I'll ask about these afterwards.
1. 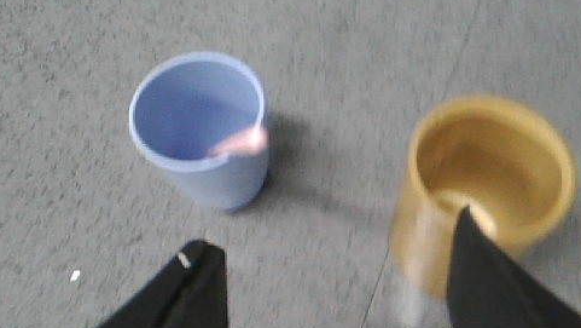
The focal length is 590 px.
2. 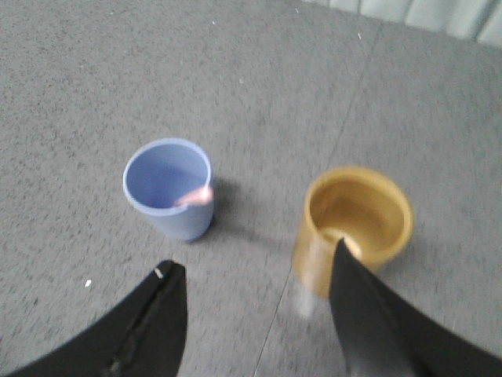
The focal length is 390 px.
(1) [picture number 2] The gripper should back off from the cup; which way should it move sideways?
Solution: left
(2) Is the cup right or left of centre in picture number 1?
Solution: right
